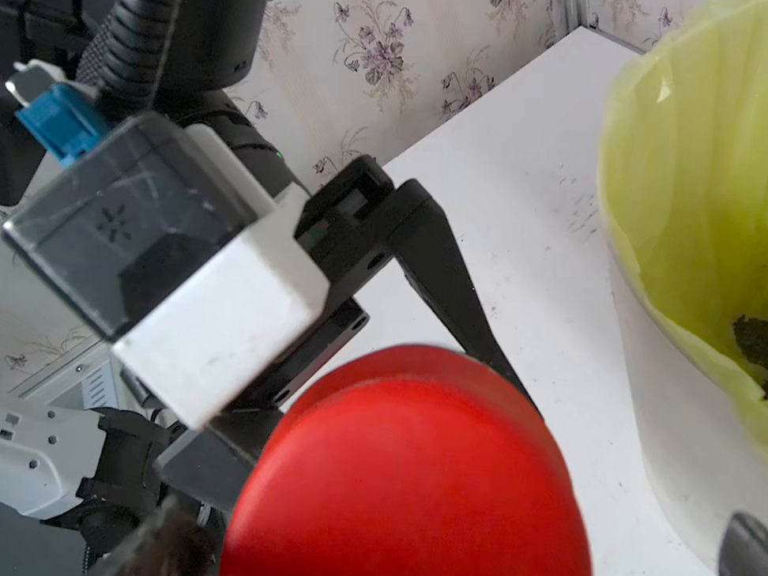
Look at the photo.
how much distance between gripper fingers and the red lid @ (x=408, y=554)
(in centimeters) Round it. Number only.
1
